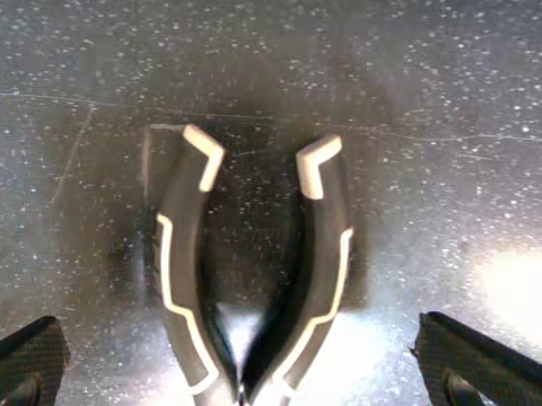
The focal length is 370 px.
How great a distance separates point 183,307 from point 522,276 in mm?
117

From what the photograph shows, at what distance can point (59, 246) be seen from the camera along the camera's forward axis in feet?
0.358

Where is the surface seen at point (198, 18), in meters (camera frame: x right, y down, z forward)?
(-0.021, -0.054, 0.104)

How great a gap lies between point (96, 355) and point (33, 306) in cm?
2.7

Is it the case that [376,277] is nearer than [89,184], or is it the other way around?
[89,184]

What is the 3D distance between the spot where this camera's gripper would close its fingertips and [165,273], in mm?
26

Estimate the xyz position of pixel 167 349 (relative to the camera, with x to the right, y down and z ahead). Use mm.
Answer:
(-35, 50, 121)

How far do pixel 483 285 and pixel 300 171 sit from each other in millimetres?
81

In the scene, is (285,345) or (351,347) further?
(351,347)

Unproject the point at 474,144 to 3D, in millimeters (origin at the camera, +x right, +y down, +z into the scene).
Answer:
(65, -19, 124)

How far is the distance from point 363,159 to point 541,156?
0.196ft

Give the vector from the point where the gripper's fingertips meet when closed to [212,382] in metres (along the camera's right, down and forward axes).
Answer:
(-0.007, 0.018, 0.011)

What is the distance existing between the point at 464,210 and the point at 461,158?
17 millimetres

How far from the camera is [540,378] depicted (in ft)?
0.229

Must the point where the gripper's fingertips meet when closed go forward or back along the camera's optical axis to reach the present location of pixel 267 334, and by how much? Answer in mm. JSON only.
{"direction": "forward", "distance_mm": 29}

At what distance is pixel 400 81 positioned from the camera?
117mm

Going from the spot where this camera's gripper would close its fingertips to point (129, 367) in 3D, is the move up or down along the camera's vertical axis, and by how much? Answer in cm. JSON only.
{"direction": "down", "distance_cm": 2.0}

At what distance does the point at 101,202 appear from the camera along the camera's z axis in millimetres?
109

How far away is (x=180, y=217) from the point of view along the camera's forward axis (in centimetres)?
9.8

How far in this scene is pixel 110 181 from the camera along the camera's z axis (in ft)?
0.355

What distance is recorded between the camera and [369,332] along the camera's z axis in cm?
13.1

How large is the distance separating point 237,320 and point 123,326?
3.8 centimetres

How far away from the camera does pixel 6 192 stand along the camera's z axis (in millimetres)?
104

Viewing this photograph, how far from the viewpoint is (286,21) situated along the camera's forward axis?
0.108 meters
